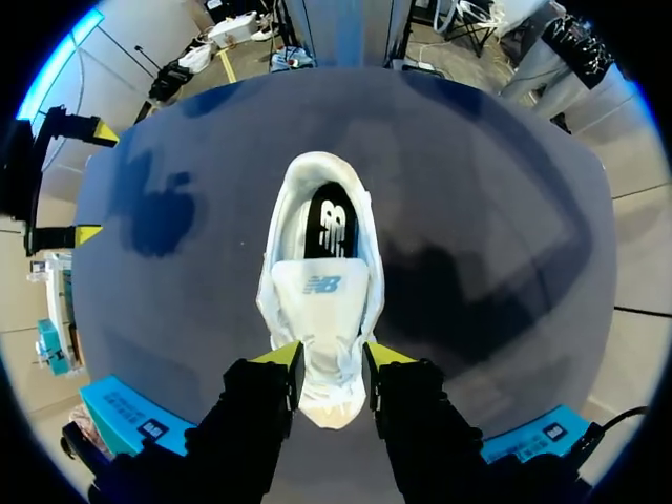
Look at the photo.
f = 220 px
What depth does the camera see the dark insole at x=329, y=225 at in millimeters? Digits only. 219
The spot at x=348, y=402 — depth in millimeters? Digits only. 185
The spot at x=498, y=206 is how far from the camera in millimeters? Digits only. 246
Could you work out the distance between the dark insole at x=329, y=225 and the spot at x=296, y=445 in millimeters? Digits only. 336
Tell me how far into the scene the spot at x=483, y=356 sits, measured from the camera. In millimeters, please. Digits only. 239
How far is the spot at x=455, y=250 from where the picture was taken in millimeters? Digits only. 250
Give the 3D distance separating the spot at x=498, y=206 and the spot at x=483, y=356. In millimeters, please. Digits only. 214
